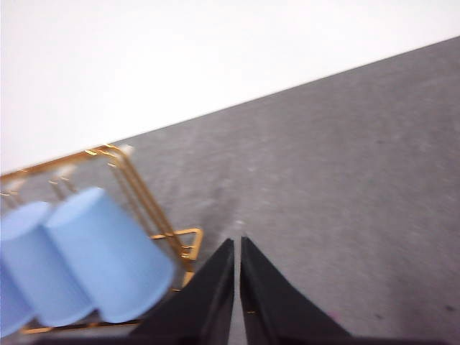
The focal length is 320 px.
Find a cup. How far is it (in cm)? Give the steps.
Position in the image: (125, 273)
Opposite edges: (76, 194), (148, 308)
Span in the image = √((148 − 76)² + (308 − 194)²) = 135 px
Physical span ≈ 12.6 cm
Distance from the camera = focal length × physical span / span in the image = 320 × 12.6 / 135 = 29.9 cm
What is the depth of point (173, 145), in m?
0.695
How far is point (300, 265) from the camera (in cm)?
33.1
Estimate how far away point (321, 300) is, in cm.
29.3
